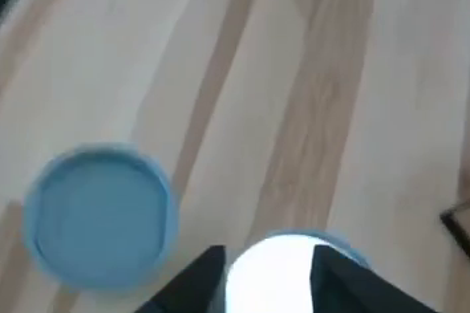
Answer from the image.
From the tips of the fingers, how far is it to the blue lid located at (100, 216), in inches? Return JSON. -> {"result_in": 4.1}
